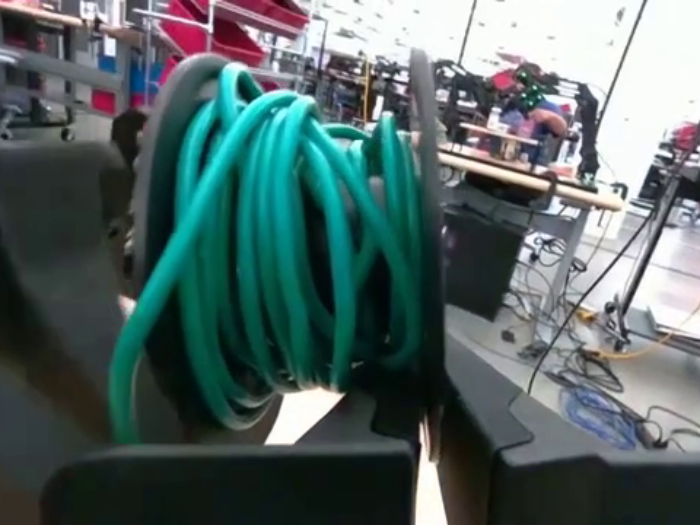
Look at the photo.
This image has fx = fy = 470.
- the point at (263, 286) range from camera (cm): 9
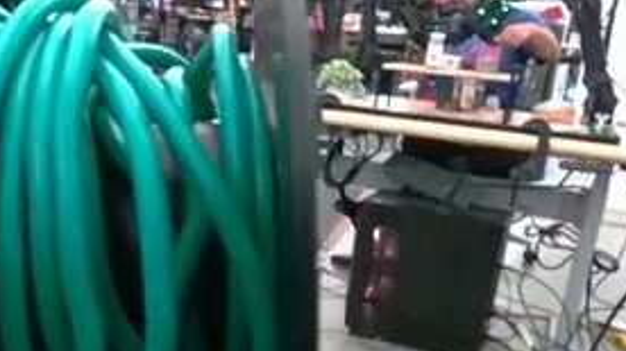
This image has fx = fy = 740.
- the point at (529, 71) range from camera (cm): 254
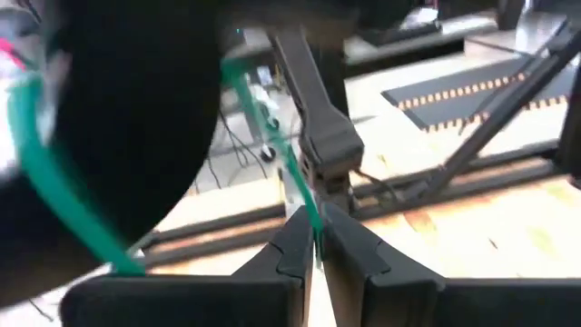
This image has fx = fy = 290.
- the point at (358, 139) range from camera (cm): 40
